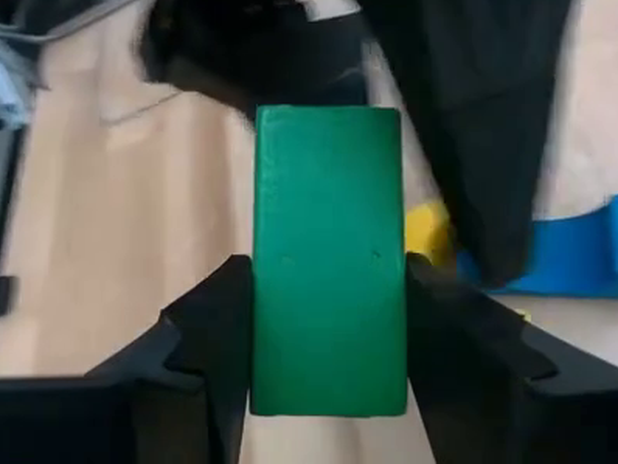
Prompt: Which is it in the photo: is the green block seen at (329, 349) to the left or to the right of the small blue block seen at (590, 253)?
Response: Left

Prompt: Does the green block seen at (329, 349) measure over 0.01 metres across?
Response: Yep

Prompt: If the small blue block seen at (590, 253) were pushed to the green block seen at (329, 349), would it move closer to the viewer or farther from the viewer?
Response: Closer

